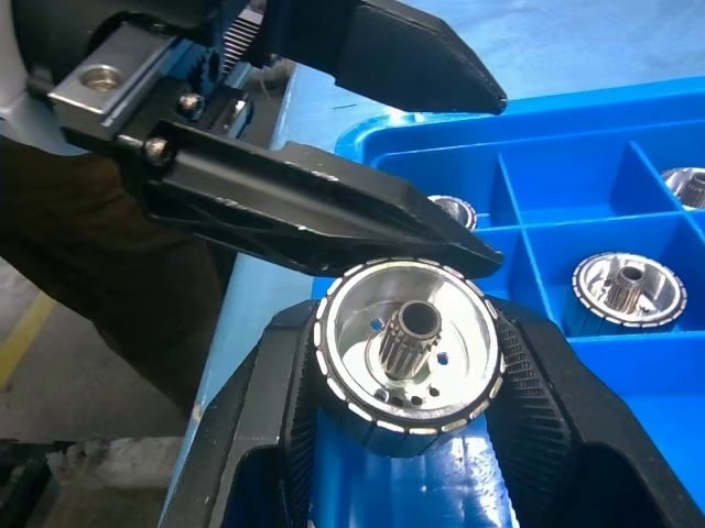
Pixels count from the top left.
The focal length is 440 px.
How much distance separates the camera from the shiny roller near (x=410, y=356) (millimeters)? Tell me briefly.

Measured from the camera, the shiny roller near (x=410, y=356) is 77 millimeters away.

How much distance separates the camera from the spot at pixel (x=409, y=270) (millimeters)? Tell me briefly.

Measured from the camera, the spot at pixel (x=409, y=270) is 87 millimeters away.

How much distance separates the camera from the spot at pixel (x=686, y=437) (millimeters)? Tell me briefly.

Measured from the camera, the spot at pixel (x=686, y=437) is 139 millimeters away.

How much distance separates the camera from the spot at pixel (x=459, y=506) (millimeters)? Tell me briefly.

Measured from the camera, the spot at pixel (x=459, y=506) is 133 millimeters away.

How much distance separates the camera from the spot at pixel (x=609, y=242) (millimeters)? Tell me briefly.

Measured from the camera, the spot at pixel (x=609, y=242) is 171 millimeters away.

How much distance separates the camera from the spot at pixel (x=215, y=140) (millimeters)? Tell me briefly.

Measured from the camera, the spot at pixel (x=215, y=140) is 82 millimeters away.

